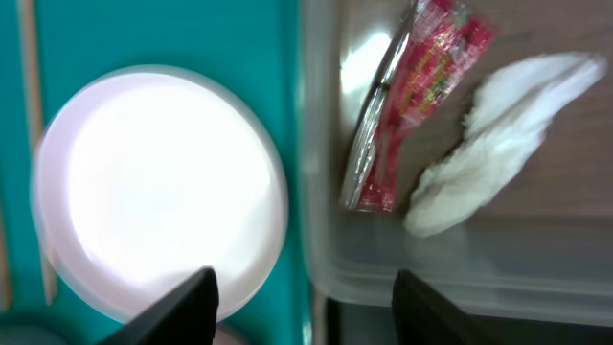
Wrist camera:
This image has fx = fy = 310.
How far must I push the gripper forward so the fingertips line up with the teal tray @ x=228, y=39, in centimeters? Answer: 15.6 centimeters
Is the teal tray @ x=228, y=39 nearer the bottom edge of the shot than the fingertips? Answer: No
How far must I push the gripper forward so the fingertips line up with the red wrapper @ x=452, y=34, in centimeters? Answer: 12.0 centimeters
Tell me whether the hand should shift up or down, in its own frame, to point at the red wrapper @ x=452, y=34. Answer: Up
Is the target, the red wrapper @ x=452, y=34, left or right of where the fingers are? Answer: Right
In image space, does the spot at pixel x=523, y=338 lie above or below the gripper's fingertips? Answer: Below
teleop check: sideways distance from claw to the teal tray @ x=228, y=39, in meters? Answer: Left 0.052 meters
